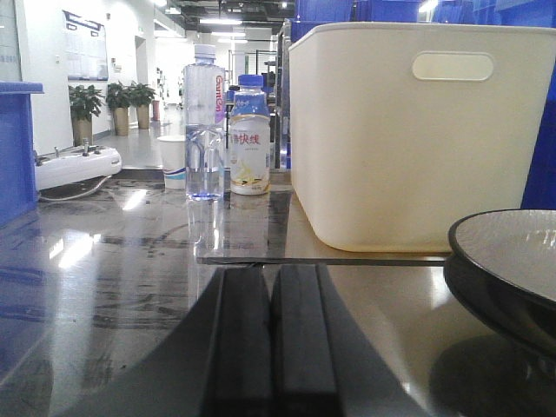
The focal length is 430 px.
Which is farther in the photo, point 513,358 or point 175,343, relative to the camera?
point 513,358

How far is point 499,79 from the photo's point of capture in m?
0.40

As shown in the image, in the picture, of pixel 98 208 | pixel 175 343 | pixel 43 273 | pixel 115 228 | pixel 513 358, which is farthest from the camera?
pixel 98 208

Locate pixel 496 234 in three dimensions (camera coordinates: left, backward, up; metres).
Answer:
(-0.173, -0.324, -0.033)

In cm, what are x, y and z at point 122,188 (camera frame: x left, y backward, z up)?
(23.1, -68.6, 0.3)

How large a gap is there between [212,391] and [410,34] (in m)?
0.39

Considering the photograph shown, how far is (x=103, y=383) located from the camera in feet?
0.83

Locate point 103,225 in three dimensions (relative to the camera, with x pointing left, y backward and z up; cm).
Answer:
(19.6, -51.6, -4.2)

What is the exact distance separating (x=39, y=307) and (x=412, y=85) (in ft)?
1.22

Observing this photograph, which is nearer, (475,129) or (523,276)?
(523,276)

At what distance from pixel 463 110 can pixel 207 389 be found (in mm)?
410

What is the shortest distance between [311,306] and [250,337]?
1.5 centimetres

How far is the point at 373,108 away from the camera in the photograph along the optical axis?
40.8 centimetres

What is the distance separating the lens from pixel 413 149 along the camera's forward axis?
419 mm

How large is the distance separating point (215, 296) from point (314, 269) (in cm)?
2.5

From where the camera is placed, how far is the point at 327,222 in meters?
0.46

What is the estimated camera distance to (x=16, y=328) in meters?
0.30

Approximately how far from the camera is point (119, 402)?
6.2 cm

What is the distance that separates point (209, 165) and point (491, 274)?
0.44 meters

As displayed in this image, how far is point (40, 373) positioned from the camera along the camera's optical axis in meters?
0.26

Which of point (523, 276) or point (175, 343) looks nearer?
point (175, 343)

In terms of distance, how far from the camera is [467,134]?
41.6cm

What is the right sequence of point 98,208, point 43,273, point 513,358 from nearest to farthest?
1. point 513,358
2. point 43,273
3. point 98,208
